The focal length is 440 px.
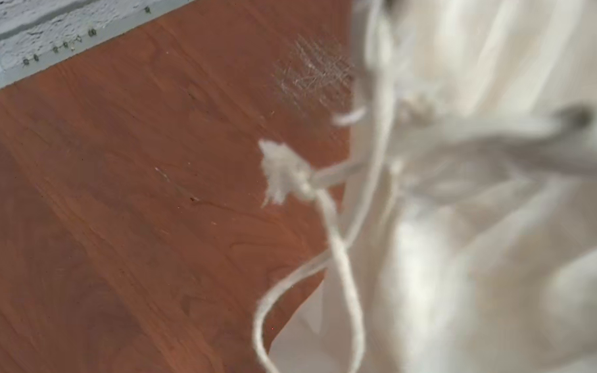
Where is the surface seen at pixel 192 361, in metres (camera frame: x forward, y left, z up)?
(0.316, 0.081, -0.125)

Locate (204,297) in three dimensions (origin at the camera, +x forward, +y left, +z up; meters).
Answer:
(0.347, 0.078, -0.086)

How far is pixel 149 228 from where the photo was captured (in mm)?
373

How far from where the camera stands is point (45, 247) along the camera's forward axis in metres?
0.344

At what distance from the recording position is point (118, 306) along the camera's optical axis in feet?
1.076

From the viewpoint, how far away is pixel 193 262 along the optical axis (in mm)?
362

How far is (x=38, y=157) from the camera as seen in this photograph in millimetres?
391

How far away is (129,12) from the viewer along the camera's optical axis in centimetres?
52.8

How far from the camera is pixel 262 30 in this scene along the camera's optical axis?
1.763 ft

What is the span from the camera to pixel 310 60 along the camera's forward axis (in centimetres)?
52.7

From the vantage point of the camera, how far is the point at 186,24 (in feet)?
1.711

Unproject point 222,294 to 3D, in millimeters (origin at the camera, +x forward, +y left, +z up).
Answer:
(351, 63, -84)
